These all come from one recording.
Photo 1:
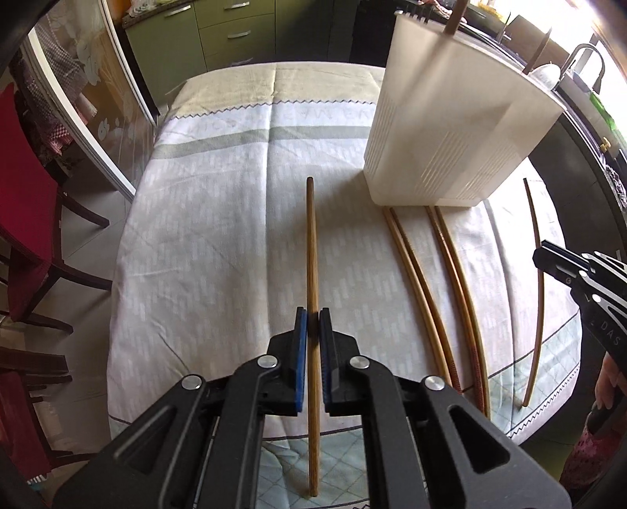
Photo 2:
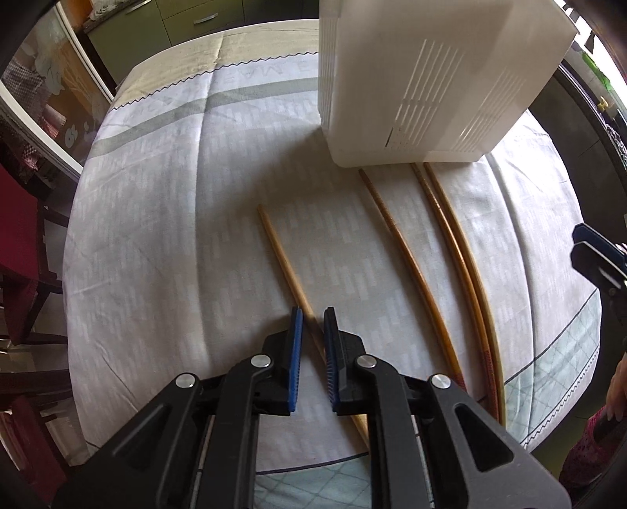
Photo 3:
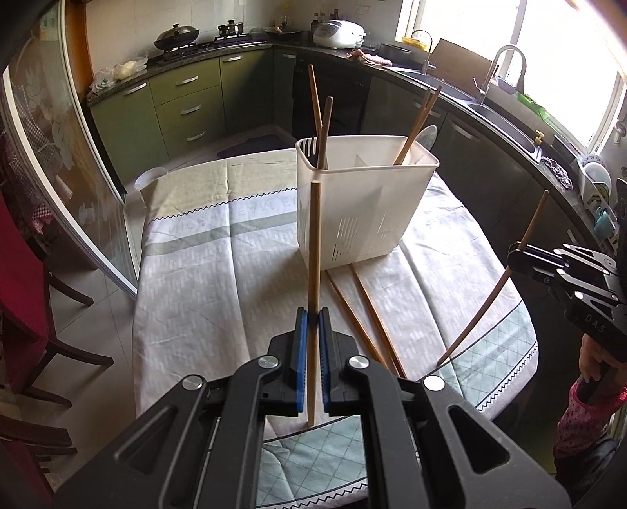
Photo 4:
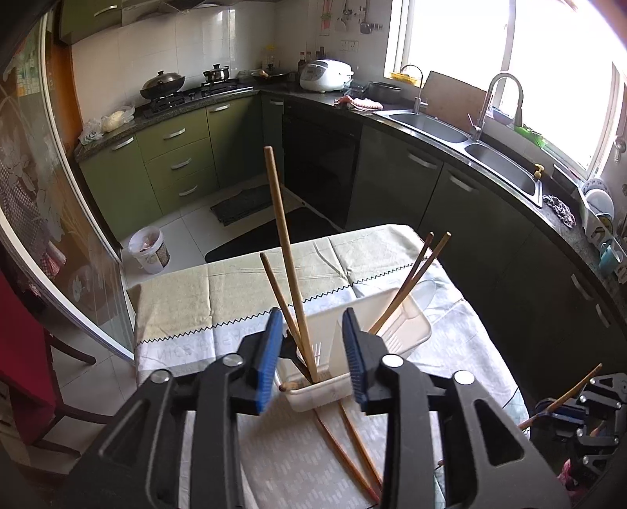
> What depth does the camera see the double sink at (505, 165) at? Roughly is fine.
801 mm.
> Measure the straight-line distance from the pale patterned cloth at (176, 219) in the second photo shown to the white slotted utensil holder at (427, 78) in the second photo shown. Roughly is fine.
166 mm.
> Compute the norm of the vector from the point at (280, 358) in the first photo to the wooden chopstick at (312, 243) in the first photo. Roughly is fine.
79 mm.
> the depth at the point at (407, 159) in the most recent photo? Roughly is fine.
851 mm.
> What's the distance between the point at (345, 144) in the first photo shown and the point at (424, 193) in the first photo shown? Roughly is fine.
101 mm.
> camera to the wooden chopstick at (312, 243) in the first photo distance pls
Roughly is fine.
148 mm.
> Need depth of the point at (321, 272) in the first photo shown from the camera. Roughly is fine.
189 mm.
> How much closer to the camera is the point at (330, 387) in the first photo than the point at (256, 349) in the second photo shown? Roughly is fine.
53 mm.
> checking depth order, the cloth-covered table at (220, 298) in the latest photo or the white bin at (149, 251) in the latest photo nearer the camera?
The cloth-covered table.
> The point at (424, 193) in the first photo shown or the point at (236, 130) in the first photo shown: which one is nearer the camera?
The point at (424, 193) in the first photo shown.
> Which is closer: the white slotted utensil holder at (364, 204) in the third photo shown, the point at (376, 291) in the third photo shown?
The white slotted utensil holder at (364, 204) in the third photo shown.
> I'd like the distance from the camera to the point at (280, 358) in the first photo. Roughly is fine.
85 mm.
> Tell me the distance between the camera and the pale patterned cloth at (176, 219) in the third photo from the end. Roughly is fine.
141 mm.
